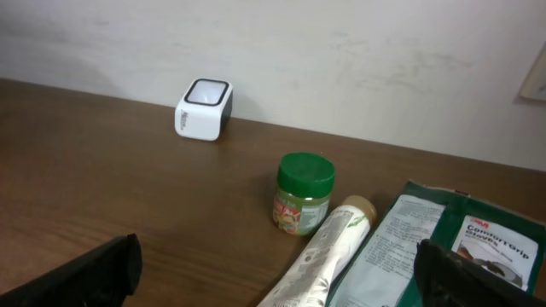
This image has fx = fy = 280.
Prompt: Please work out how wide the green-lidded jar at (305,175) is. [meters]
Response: About 0.061 m.

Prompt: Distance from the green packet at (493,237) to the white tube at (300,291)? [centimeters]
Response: Roughly 19.9 cm.

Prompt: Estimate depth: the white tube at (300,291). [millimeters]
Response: About 236 mm.

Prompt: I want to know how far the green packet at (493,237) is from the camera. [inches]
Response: The depth is 10.6 in.

